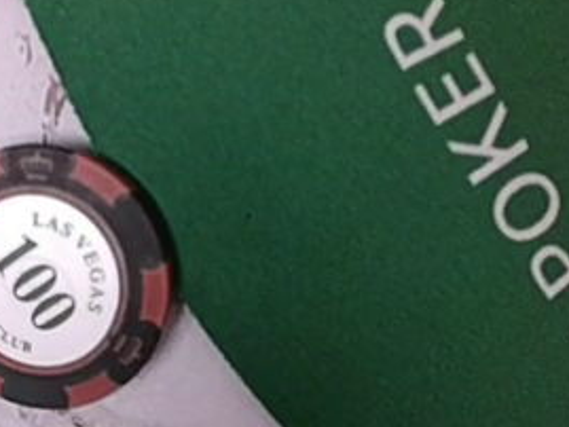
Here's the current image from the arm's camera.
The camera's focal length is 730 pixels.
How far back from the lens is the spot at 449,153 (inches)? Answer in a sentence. The z-distance from the camera to the spot at 449,153 is 4.0 inches.
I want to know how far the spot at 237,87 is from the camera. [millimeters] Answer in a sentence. The spot at 237,87 is at a depth of 100 millimeters.
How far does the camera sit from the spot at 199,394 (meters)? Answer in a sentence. From the viewpoint of this photo, the spot at 199,394 is 0.107 meters away.
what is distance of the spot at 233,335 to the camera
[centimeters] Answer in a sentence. The distance from the camera to the spot at 233,335 is 10.4 centimeters.
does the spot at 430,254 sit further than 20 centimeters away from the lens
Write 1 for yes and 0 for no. 0
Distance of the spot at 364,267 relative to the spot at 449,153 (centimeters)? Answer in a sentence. The 3D distance between the spot at 449,153 and the spot at 364,267 comes to 2.0 centimeters.
